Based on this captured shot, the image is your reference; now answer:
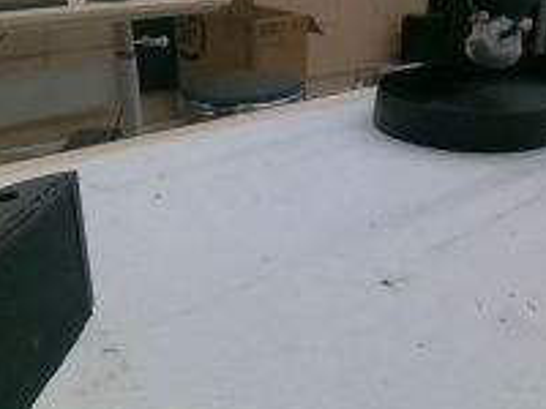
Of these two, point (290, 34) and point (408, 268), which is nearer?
point (408, 268)

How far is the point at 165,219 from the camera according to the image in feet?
1.068

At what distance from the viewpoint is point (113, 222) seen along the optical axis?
323 mm

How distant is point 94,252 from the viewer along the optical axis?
0.293m

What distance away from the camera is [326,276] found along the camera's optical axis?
26.5 cm

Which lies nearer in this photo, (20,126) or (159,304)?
(159,304)

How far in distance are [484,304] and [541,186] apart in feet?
0.479

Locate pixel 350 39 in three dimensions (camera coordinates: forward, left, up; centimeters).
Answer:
(322.7, -43.6, 92.0)

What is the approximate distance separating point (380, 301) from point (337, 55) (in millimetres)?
3105

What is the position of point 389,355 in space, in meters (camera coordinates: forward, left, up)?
(0.214, -0.042, -0.054)

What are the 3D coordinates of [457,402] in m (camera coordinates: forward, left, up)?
(0.191, -0.060, -0.064)

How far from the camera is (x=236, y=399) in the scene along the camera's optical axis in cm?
19.8

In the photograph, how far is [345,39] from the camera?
3.212 metres

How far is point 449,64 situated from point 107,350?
1.485ft

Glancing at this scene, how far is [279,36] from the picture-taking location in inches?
89.35

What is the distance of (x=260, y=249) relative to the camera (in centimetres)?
29.0

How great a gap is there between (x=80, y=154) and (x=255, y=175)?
0.138 metres

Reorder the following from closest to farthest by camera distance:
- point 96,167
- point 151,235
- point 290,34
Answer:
1. point 151,235
2. point 96,167
3. point 290,34

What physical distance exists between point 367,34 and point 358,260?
3200mm

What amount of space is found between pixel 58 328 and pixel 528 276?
0.226 m

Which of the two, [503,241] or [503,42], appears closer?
[503,241]

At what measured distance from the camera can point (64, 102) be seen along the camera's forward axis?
6.806ft

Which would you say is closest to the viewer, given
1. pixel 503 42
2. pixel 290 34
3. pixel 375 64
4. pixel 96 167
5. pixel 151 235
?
pixel 151 235
